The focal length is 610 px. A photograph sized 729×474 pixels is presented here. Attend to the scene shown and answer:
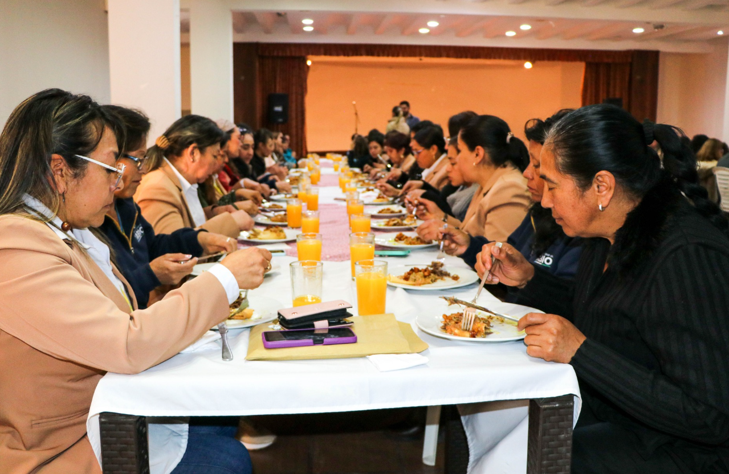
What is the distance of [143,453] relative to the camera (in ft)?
3.62

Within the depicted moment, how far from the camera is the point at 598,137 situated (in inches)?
51.0

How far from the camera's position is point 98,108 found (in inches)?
51.6

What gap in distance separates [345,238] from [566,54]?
474 inches

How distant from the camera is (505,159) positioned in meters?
2.99

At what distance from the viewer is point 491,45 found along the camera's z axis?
12.7 m

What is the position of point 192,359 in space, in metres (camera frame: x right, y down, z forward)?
(-0.33, 0.24, 1.18)

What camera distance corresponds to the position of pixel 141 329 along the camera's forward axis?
3.57 feet

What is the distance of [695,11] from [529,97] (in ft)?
22.7

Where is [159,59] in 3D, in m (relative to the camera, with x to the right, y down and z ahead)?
(-1.26, -1.10, 3.73)

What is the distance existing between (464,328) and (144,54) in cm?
314

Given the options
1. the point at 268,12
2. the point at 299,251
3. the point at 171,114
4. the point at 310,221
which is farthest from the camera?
the point at 268,12

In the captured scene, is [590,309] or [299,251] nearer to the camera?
[590,309]

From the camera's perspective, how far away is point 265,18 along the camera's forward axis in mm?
10828

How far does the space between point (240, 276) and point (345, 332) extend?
25 centimetres

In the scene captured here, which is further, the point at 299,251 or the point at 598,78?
the point at 598,78

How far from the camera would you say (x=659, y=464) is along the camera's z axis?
123 centimetres

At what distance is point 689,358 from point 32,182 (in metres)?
1.31

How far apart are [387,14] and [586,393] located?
8.85 metres

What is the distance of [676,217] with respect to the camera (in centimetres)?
127

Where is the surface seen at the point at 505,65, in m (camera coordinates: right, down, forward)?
(3.76, -4.58, 16.17)

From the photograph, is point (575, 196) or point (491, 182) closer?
point (575, 196)

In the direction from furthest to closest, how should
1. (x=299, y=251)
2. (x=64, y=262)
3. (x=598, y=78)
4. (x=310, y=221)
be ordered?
(x=598, y=78) → (x=310, y=221) → (x=299, y=251) → (x=64, y=262)
